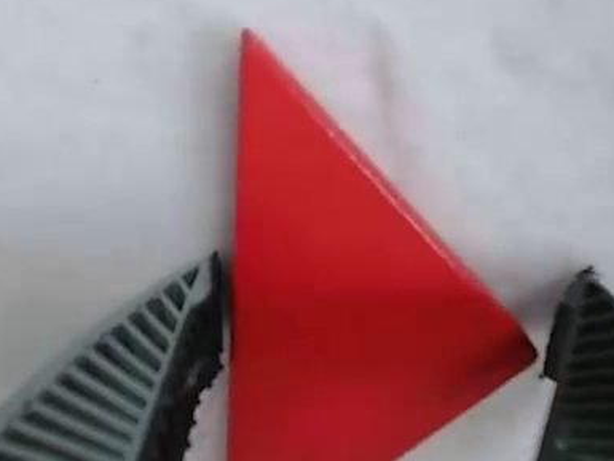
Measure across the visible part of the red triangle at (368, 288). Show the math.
Physical size ≈ 3.8 cm
Opposite edges: (234, 284), (486, 292)
Apparent size = sqrt((486 - 234)^2 + (292 - 284)^2) = 252 px
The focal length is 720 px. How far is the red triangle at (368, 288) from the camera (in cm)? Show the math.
Distance = focal length * physical size / apparent size = 720 * 3.8 / 252 = 10.9 cm
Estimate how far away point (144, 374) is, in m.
0.095
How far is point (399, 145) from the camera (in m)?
0.107
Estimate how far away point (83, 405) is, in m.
0.090
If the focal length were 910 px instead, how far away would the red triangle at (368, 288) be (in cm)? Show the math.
Distance = focal length * physical size / apparent size = 910 * 3.8 / 252 = 13.7 cm
